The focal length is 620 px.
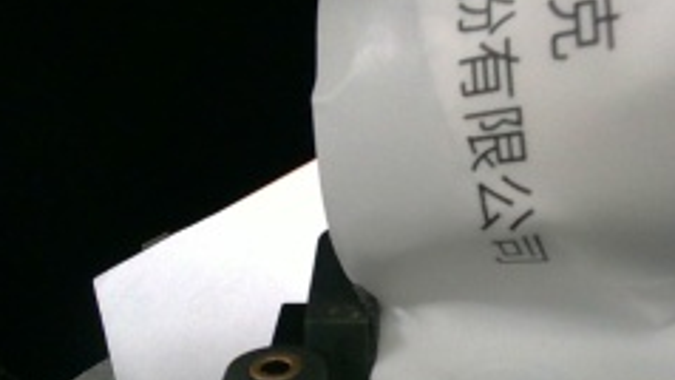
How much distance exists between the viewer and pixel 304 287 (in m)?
0.303

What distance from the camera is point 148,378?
0.934ft

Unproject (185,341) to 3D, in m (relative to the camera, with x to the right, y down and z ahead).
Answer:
(-0.073, 0.074, 0.299)

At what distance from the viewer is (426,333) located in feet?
0.245

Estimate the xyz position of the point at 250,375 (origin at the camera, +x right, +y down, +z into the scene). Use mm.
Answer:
(-10, 22, 72)

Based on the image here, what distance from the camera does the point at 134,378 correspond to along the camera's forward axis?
28.8cm

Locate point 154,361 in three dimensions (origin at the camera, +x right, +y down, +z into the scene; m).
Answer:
(-0.087, 0.082, 0.293)

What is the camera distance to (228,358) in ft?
0.908

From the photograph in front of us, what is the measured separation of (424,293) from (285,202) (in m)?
0.311

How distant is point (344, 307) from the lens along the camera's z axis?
3.09 inches

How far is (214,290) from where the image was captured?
327mm

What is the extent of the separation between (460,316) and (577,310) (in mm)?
14

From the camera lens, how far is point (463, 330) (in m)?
0.072

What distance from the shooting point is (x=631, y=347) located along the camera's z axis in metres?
0.063
